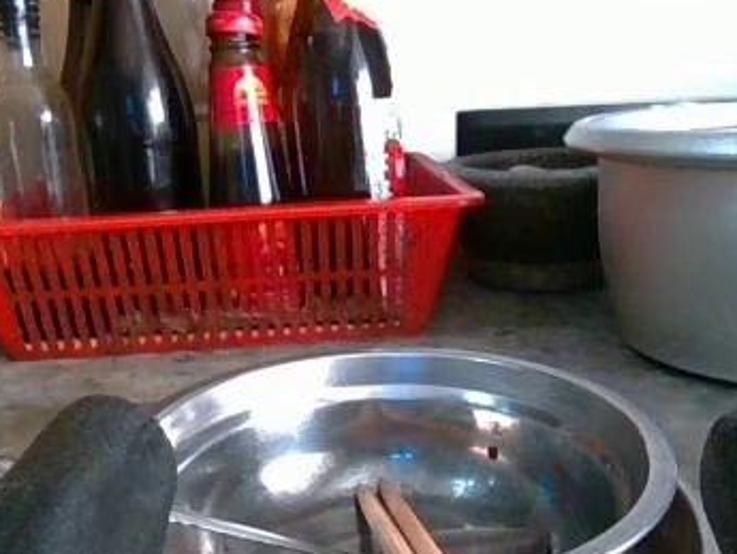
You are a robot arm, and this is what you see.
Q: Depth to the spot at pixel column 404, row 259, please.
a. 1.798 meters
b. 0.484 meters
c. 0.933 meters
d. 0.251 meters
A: b
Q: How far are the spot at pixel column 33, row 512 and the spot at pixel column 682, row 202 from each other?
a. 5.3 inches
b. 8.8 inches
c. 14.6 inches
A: c
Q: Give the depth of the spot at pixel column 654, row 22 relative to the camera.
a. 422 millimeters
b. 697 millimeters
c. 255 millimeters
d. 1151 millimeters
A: b
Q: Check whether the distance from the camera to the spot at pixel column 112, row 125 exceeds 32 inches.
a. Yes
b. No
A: b
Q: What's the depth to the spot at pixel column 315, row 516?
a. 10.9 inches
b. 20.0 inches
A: a
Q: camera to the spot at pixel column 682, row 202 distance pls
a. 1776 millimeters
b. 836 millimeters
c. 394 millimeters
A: c
